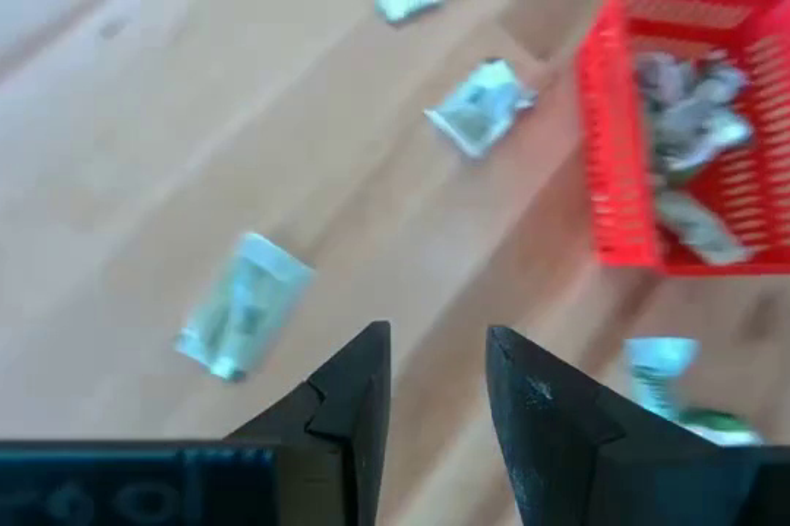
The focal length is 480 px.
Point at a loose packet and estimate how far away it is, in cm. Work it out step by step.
Location: (242, 304)
Edges: (205, 365), (284, 249)
Size in pixels = √((284 − 205)² + (365 − 249)²) = 140 px
True size ≈ 6.2 cm
Depth = focal length × true size / size in pixels = 480 × 6.2 / 140 = 21.3 cm
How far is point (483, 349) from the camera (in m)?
0.239
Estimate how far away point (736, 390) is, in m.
0.267
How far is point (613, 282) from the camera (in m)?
0.262
